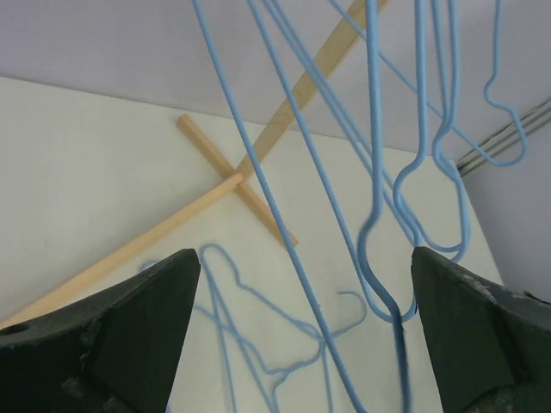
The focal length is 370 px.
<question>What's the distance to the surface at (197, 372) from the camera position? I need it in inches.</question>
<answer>Roughly 18.0 in.</answer>
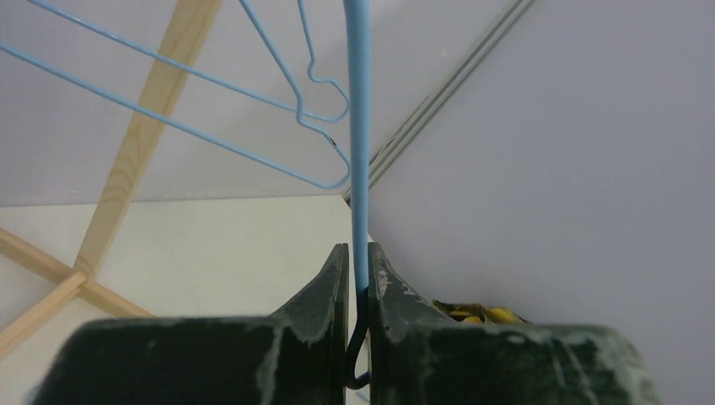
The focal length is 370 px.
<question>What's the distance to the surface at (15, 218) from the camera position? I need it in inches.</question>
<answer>Roughly 17.7 in.</answer>
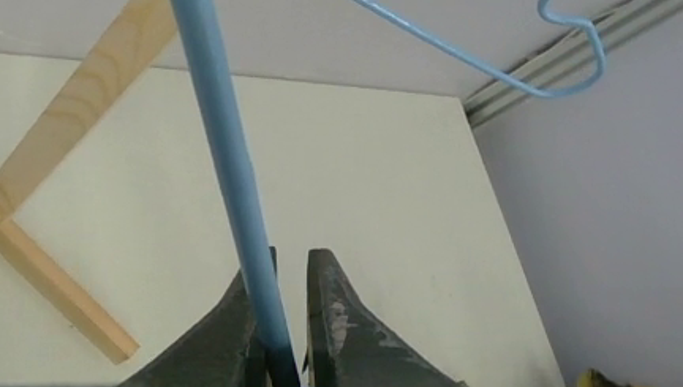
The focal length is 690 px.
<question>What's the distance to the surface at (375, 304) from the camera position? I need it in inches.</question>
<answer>Roughly 26.1 in.</answer>
